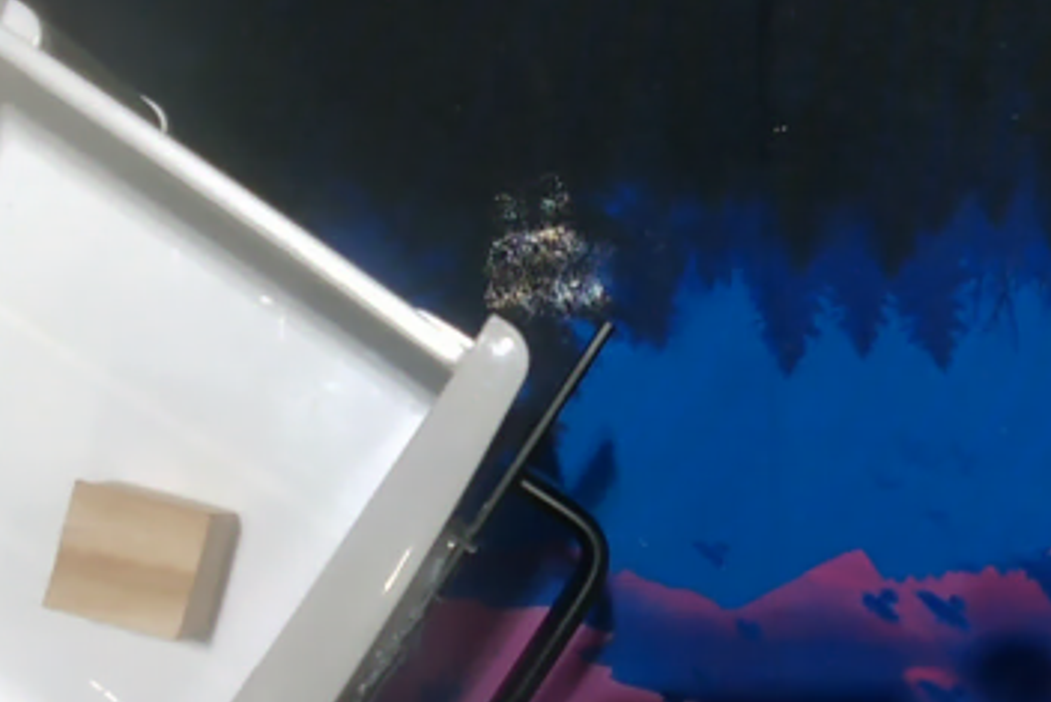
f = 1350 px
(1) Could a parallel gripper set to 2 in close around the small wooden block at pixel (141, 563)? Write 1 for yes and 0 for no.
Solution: 1
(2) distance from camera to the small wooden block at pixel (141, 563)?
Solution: 11.8 in
